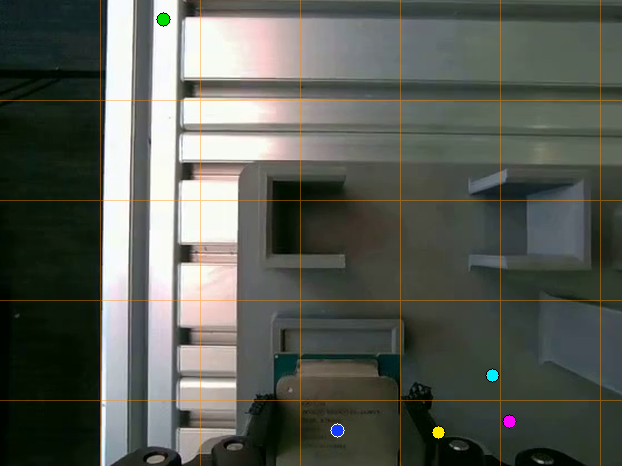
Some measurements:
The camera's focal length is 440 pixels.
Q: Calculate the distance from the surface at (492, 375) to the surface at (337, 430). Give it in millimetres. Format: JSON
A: {"result_mm": 91}
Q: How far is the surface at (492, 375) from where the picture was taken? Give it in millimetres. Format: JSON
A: {"result_mm": 205}
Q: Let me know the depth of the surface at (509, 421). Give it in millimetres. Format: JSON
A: {"result_mm": 205}
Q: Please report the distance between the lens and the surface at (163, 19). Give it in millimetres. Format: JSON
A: {"result_mm": 214}
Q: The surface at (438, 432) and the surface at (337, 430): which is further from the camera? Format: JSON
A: {"result": "surface at (337, 430)"}
